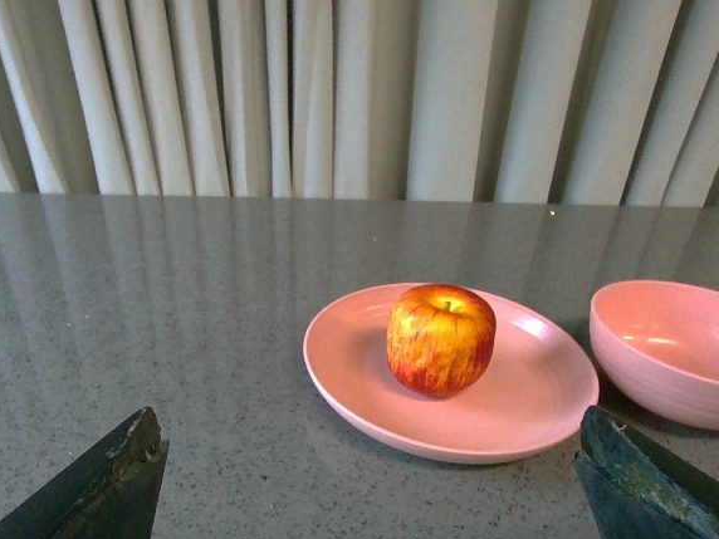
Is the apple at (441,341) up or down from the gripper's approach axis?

down

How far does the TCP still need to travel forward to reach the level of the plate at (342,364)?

21.3 centimetres

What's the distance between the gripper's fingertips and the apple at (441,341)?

20.8 centimetres

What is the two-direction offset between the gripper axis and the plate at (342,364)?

right 1.0 centimetres, then down 14.5 centimetres

